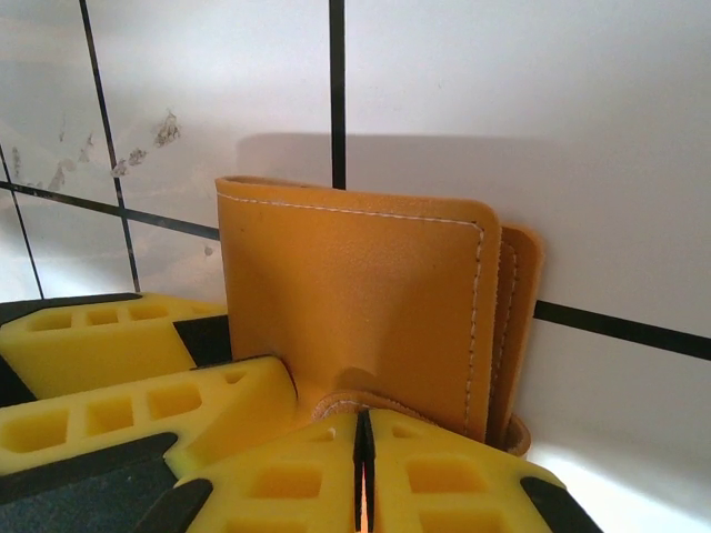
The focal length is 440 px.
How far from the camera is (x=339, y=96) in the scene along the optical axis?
0.097 metres

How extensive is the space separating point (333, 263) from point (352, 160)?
1.00 inches

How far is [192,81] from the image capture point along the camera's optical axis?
0.397 ft

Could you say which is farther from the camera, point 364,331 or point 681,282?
point 364,331

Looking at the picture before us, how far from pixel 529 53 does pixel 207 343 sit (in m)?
0.106

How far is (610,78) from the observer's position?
0.068m

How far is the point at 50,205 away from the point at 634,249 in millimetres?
223

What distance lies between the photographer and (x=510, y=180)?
8.2 centimetres

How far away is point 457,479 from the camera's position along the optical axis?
0.234 feet

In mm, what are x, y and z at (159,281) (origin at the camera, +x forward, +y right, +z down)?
(163, -73, 4)

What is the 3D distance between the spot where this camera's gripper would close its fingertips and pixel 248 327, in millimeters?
43

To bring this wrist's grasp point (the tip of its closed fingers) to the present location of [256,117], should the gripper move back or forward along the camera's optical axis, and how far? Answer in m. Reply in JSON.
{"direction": "forward", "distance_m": 0.019}

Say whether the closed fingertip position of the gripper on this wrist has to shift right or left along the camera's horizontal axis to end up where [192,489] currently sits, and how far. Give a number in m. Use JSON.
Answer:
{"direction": "left", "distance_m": 0.025}

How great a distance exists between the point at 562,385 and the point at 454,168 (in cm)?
4.9

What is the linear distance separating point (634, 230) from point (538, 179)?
1.8 centimetres

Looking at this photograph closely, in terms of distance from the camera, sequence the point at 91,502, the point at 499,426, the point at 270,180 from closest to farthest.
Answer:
the point at 91,502, the point at 499,426, the point at 270,180

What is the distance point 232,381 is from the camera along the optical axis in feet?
0.334

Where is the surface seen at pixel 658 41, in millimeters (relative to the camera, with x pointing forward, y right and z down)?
(64, 45, -34)

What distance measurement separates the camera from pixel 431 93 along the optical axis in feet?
0.279

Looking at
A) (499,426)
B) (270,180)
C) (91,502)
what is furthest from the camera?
(270,180)

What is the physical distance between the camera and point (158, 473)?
0.075m

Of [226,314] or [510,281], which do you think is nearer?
[510,281]

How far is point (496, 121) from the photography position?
0.080 meters

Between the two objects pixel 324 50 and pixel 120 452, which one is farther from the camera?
pixel 324 50

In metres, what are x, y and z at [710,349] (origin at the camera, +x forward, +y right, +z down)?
(0.072, 0.059, 0.013)

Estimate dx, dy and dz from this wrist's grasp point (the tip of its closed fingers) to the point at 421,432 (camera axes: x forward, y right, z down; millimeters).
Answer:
(-15, 10, -6)

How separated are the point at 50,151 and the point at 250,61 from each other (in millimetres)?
124
